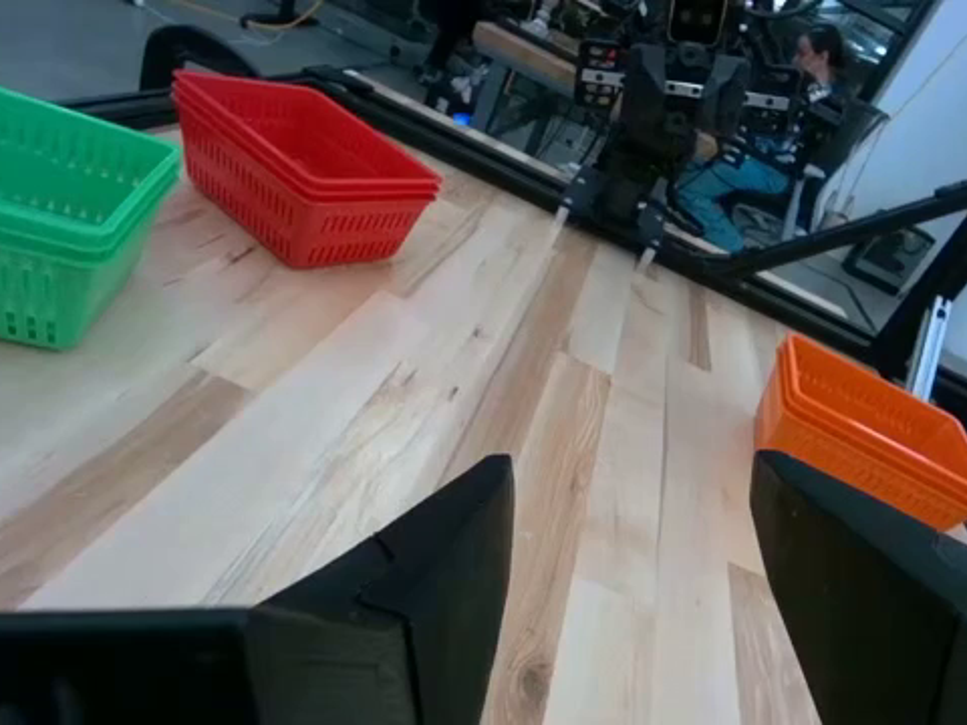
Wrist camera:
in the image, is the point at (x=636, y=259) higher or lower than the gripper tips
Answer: Higher
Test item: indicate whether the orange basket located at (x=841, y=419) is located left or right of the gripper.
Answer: Right
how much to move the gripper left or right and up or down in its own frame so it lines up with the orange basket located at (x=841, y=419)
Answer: Right 16.7 centimetres; down 12.3 centimetres
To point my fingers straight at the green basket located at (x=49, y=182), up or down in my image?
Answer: Up
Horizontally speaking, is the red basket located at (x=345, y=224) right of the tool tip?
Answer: No
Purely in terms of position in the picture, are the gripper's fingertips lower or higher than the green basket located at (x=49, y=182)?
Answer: Lower
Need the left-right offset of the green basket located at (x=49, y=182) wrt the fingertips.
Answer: Left 28.1 centimetres
